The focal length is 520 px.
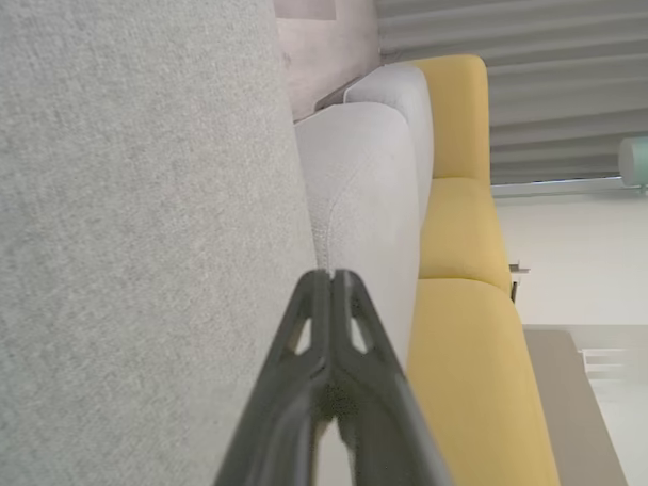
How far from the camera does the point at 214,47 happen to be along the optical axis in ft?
0.82

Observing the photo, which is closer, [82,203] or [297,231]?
[82,203]

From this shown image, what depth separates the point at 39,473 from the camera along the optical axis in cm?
13.7

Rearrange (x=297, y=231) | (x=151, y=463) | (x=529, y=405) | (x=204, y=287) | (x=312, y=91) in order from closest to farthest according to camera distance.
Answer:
1. (x=151, y=463)
2. (x=204, y=287)
3. (x=297, y=231)
4. (x=529, y=405)
5. (x=312, y=91)

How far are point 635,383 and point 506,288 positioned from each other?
0.69m

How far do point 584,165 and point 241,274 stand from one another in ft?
12.34

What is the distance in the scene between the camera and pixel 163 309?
0.632 feet

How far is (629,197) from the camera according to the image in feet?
10.25

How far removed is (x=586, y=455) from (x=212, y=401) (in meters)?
1.45

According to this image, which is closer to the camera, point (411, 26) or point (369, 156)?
point (369, 156)

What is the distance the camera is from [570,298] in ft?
6.91

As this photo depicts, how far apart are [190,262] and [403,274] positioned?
95.9 centimetres

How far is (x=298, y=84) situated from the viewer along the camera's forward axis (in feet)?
5.45

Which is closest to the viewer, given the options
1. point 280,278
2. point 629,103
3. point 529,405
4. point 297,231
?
point 280,278

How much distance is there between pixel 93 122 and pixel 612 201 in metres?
3.44

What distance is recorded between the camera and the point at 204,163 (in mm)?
231

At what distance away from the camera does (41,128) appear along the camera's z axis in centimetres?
14.3

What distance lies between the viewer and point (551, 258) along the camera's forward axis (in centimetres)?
246.7

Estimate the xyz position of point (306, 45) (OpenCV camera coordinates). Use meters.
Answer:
(-0.060, -0.667, 1.753)

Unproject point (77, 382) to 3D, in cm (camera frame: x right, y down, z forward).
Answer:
(-7.2, 4.1, 15.1)

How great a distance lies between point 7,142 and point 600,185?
12.387 ft

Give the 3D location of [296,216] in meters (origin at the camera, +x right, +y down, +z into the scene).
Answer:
(-0.020, -0.019, 0.380)

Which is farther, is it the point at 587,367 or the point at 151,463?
the point at 587,367
